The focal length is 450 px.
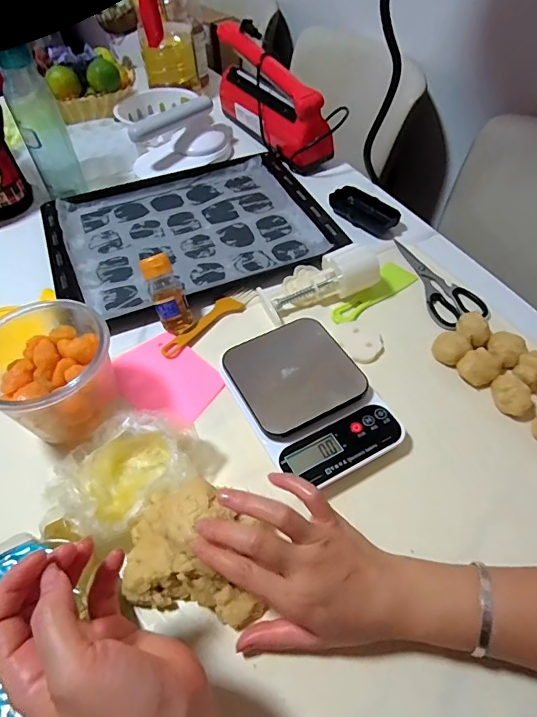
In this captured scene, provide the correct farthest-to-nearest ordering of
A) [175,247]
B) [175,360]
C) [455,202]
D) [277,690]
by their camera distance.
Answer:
[455,202] → [175,247] → [175,360] → [277,690]

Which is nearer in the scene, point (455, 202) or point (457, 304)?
point (457, 304)

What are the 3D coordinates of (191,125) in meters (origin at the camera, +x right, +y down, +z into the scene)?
(-0.134, -0.404, 0.778)

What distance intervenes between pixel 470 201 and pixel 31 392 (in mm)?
747

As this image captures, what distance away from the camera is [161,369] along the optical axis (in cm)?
51.4

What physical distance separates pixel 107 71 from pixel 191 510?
32.30 inches

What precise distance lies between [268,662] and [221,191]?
65.6 cm

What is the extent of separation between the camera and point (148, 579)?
35.3cm

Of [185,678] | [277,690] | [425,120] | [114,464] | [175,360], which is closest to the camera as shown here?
[185,678]

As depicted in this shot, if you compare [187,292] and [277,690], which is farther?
[187,292]

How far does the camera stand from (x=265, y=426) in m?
0.429

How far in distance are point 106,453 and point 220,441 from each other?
112 millimetres

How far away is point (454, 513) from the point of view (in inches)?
16.17

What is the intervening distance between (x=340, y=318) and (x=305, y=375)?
0.121m

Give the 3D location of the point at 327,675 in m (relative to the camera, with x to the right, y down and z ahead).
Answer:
(0.043, 0.235, 0.331)

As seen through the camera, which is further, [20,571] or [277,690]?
[277,690]

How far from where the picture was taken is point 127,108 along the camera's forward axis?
89.3 centimetres

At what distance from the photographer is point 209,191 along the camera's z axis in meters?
0.747

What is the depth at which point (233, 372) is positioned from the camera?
47.0 centimetres

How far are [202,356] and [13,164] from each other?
46.0 cm

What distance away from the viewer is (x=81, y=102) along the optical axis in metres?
0.842

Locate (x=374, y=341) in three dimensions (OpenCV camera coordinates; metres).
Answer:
(0.124, -0.020, 0.526)

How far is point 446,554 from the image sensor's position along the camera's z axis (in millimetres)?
392
